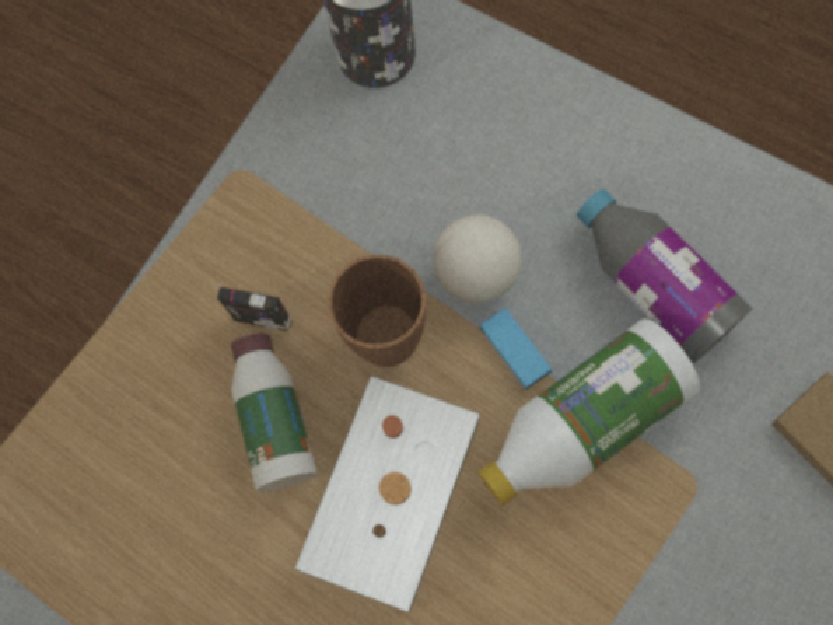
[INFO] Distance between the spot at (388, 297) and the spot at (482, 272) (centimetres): 8.0
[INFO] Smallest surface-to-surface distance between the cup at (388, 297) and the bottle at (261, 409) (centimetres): 4.9
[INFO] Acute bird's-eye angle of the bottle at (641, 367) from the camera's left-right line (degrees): 36
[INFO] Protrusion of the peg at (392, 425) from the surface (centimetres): 1.3
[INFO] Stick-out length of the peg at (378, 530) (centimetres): 1.0
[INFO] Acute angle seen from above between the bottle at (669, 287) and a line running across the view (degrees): 49
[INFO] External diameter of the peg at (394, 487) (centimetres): 2.3
